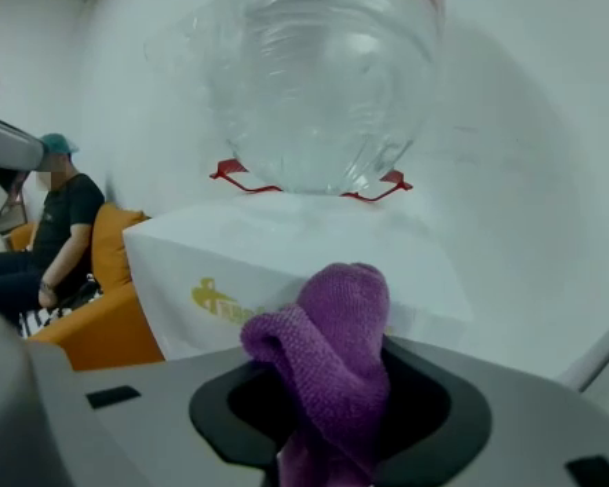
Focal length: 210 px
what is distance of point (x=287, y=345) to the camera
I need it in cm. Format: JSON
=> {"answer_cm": 7}
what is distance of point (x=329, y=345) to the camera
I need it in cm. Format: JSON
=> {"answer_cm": 7}
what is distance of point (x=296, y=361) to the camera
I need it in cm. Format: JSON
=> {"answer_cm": 7}
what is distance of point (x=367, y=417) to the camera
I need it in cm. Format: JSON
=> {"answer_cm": 7}
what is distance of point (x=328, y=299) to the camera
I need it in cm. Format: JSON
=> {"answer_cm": 8}
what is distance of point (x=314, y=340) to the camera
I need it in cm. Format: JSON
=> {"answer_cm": 7}
